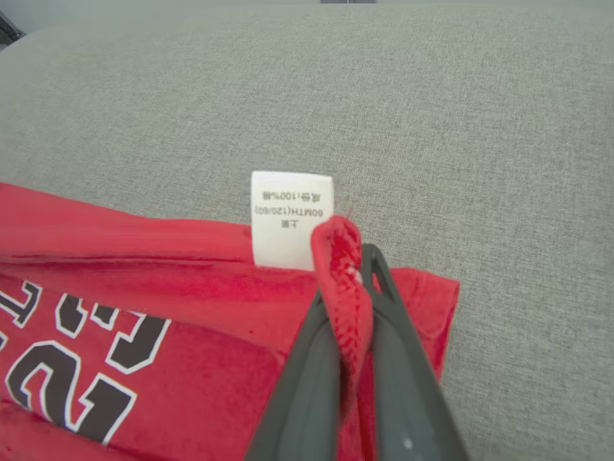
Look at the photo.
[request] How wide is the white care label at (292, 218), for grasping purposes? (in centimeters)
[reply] 2.3 centimeters
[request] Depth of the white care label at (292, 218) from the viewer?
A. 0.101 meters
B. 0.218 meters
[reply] A. 0.101 meters
